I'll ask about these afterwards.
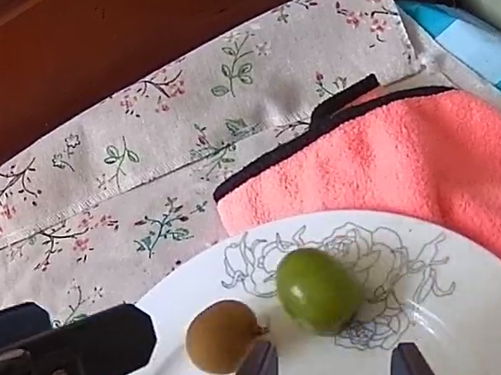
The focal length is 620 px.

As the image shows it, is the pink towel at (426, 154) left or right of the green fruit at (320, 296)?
Right.
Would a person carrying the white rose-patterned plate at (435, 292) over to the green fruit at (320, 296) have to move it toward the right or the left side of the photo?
Left.
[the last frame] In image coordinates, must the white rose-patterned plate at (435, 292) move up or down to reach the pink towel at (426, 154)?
Up.
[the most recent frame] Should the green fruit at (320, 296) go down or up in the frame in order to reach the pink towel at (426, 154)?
Up.
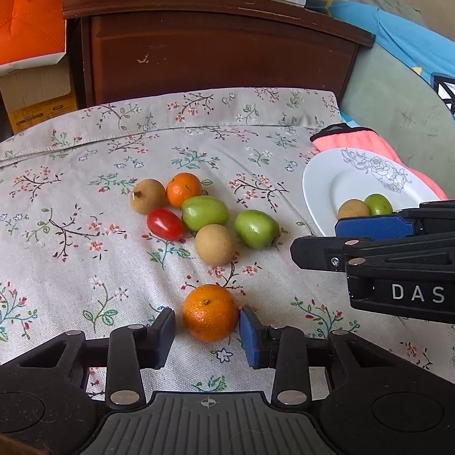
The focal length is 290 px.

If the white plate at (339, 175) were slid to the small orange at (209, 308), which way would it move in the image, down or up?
Down.
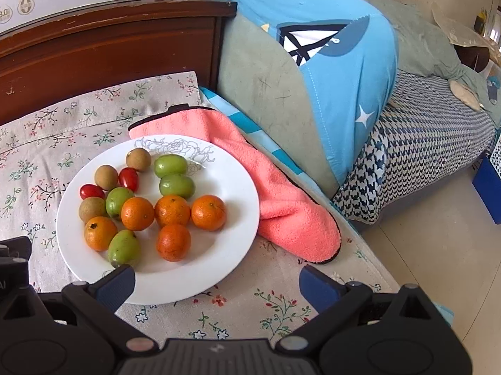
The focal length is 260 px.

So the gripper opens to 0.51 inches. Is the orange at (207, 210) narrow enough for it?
No.
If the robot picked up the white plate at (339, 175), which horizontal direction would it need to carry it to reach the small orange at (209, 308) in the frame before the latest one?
Left.
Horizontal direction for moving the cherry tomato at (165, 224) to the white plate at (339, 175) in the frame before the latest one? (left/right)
Right.
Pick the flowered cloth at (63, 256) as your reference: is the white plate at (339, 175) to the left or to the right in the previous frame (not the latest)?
Right.
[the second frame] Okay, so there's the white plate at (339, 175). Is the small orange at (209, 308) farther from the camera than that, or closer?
Closer.
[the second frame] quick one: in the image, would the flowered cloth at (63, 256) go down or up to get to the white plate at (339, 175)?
Up.
